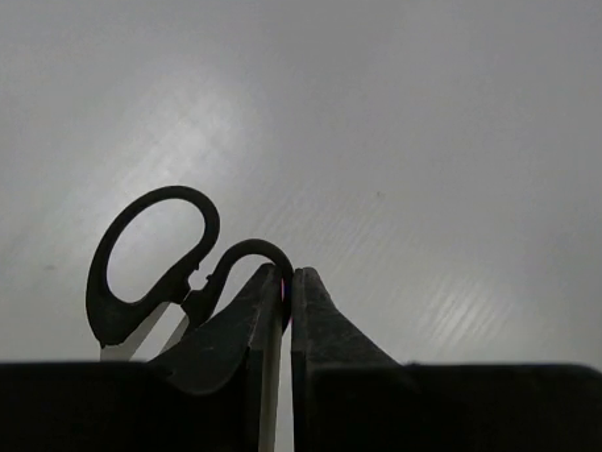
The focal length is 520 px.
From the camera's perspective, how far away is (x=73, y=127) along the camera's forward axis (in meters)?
0.262

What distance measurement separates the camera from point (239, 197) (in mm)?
271

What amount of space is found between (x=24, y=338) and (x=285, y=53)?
199 mm

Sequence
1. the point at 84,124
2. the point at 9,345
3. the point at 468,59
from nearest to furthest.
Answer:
the point at 9,345 < the point at 84,124 < the point at 468,59

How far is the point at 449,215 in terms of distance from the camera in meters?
0.291

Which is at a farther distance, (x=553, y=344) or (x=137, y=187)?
(x=553, y=344)

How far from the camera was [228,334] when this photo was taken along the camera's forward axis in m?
0.093

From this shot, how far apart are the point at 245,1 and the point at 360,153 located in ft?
0.358

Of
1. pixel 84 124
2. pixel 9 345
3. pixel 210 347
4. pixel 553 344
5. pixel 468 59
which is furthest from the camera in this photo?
pixel 468 59

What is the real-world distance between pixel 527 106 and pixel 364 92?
0.105 metres

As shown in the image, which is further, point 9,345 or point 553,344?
point 553,344

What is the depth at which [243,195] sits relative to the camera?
27.1 cm

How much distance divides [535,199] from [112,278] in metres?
0.240

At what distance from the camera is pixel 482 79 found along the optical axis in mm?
311

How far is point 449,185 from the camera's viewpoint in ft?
0.965

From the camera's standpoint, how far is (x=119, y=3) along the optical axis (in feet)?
0.916

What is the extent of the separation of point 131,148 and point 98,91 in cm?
3.5

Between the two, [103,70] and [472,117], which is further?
[472,117]

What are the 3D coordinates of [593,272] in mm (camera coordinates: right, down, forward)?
(173, 27, 301)

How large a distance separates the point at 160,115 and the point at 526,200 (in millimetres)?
214

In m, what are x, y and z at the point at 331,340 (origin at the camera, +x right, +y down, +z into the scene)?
(0.005, 0.020, 0.090)

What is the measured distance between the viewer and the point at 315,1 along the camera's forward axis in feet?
0.986

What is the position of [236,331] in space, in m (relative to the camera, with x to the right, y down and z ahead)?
(-0.012, 0.019, 0.095)
